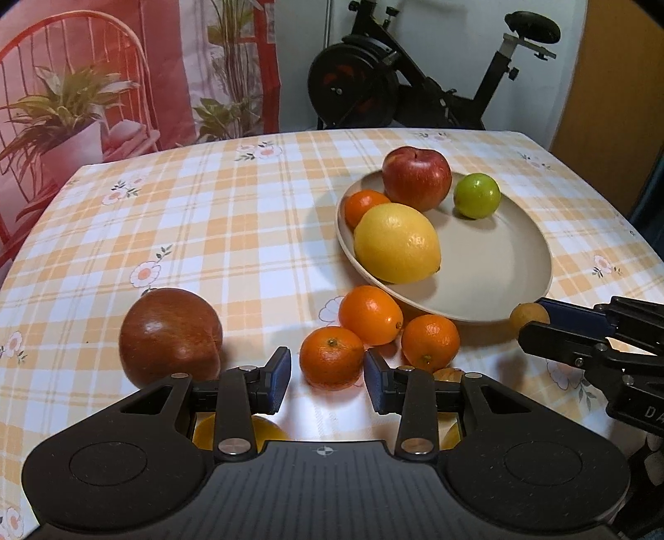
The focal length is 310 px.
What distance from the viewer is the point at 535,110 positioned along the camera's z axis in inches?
37.53

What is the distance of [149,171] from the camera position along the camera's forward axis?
1.177ft

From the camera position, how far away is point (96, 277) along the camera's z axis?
0.761 feet

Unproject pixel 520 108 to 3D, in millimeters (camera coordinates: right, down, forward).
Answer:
(854, -752, 996)

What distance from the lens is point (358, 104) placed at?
121.2 centimetres

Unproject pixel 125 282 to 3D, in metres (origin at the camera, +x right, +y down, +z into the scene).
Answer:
(-0.173, 0.001, 0.229)

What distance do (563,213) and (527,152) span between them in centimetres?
19.1

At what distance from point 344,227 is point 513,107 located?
52.48 inches

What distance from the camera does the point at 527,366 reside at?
183 millimetres

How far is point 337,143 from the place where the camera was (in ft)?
1.304

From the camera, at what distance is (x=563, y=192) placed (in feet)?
1.134

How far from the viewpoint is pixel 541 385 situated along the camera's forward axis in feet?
0.563

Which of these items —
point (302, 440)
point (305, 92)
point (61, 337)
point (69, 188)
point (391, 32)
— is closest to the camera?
point (302, 440)

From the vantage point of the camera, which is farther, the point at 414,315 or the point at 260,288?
the point at 260,288

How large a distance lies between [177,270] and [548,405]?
1.002ft

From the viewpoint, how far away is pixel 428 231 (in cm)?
20.1

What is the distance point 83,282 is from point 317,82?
1398 millimetres

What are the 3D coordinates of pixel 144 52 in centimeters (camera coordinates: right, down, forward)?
(-37.3, -47.0, 42.5)

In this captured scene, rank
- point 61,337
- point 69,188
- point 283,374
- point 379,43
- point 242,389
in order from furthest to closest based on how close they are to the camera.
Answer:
point 379,43, point 69,188, point 61,337, point 283,374, point 242,389

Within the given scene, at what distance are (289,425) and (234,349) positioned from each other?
2.45 inches

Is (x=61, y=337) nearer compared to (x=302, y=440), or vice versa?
(x=302, y=440)

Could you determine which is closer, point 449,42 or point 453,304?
point 453,304

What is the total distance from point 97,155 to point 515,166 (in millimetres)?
735
